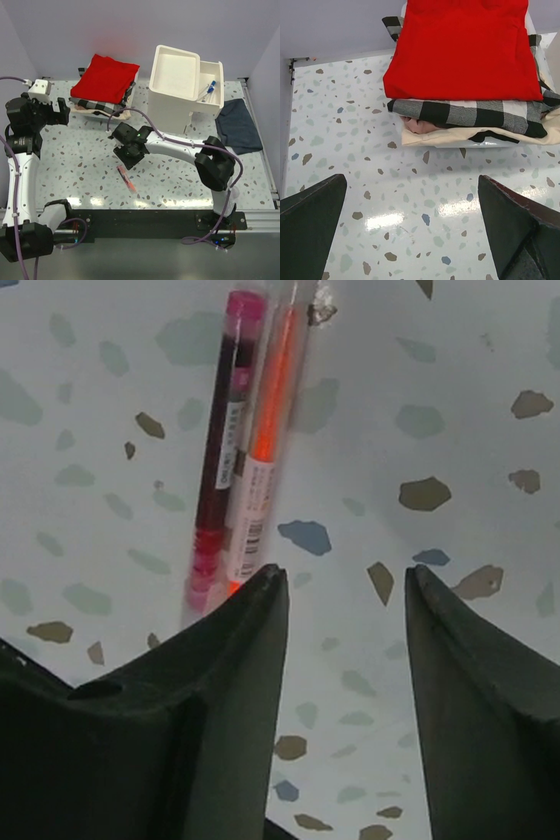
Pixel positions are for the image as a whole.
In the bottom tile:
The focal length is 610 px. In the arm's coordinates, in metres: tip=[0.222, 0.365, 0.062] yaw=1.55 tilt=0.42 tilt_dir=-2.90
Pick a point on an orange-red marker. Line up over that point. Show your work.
Orange-red marker: pixel (261, 441)
Going straight down, the gripper lands at: (363, 492)
Offset right in the picture ≈ -0.029 m
Offset up in the picture ≈ 0.019 m
Picture right, in the arm's axes = (cos(yaw), sin(yaw)) = (cos(1.55), sin(1.55)) = (0.021, 1.000)
Picture up, in the arm's axes = (-sin(yaw), cos(yaw)) = (-1.000, 0.021)
Move = offset right × picture right + offset up × picture up = -0.029 × (0.021, 1.000) + 0.019 × (-1.000, 0.021) = (-0.020, -0.029) m
Goal = tip + move = (0.222, 0.365) + (-0.020, -0.029) = (0.202, 0.336) m
Length of the move = √((-0.020)² + (-0.029)²) = 0.035 m
Lined up before the move (within 0.02 m)? 0.035 ≥ 0.02, so no
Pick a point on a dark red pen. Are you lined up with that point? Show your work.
Dark red pen: pixel (217, 472)
Going straight down, the gripper lands at: (363, 492)
Offset right in the picture ≈ -0.044 m
Offset up in the picture ≈ 0.009 m
Picture right, in the arm's axes = (cos(yaw), sin(yaw)) = (cos(1.55), sin(1.55)) = (0.021, 1.000)
Picture up, in the arm's axes = (-sin(yaw), cos(yaw)) = (-1.000, 0.021)
Move = offset right × picture right + offset up × picture up = -0.044 × (0.021, 1.000) + 0.009 × (-1.000, 0.021) = (-0.010, -0.044) m
Goal = tip + move = (0.222, 0.365) + (-0.010, -0.044) = (0.212, 0.321) m
Length of the move = √((-0.010)² + (-0.044)²) = 0.045 m
Lined up (within 0.02 m)? 0.045 ≥ 0.02, so no
